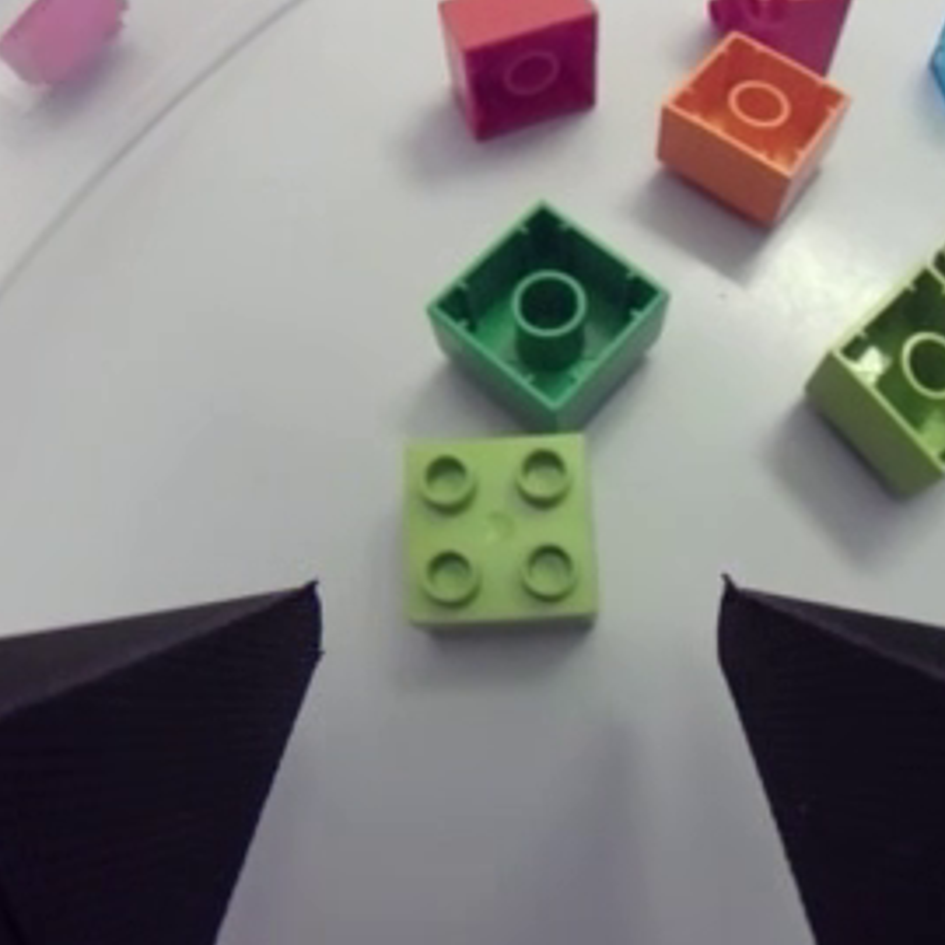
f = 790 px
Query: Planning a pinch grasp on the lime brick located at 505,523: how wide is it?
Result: ~32 millimetres
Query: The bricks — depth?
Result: ~195 millimetres
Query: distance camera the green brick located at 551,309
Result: ~152 millimetres
